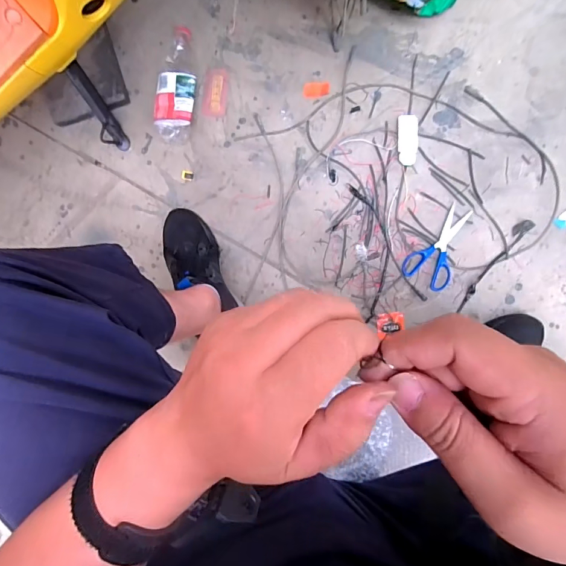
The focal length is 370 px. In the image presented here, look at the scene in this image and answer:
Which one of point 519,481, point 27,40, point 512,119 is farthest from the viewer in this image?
point 512,119

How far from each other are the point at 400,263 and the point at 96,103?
2.115 ft

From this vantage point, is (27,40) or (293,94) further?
(293,94)

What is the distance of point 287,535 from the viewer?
318 mm

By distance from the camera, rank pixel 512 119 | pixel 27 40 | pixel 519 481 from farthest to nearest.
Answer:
pixel 512 119 → pixel 27 40 → pixel 519 481

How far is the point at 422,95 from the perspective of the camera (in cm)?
68.6

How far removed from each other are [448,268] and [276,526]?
53.8 centimetres

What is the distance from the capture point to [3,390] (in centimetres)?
25.1

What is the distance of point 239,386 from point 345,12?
2.464 feet

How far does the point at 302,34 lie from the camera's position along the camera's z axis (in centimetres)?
70.7

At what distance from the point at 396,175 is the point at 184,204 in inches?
16.48

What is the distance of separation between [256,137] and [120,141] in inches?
10.80

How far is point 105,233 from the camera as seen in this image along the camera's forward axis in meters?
0.756

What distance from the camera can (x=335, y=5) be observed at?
656 millimetres

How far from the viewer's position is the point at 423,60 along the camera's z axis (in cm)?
68.3

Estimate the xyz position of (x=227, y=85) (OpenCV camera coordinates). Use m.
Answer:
(-0.109, -0.389, 0.719)

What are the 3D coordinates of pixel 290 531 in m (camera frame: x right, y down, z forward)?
(0.007, 0.220, 0.323)

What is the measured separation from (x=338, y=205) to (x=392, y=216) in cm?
10.5

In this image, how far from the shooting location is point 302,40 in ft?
2.320

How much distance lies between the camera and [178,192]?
73.8 cm

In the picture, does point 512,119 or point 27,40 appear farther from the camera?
point 512,119

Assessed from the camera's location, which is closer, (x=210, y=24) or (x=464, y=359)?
(x=464, y=359)

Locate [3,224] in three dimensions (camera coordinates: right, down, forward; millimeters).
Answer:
(-590, -124, 771)
